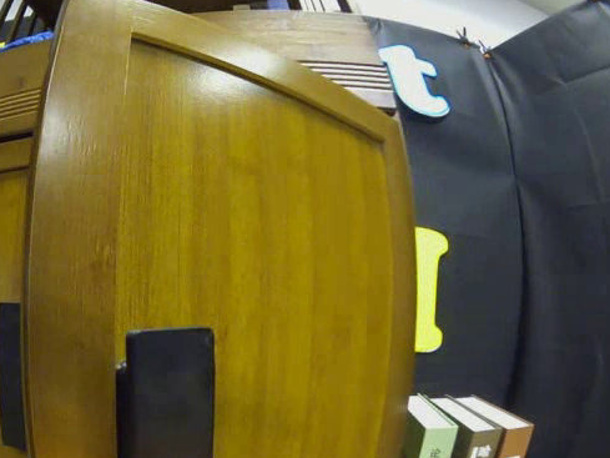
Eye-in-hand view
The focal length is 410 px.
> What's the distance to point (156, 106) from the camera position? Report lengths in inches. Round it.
6 inches.
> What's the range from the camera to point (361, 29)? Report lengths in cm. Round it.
37 centimetres.
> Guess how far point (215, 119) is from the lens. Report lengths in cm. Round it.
19 centimetres.
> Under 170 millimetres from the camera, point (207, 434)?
Yes.
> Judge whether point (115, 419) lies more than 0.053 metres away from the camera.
Yes.
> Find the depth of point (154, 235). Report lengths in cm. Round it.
15 centimetres.
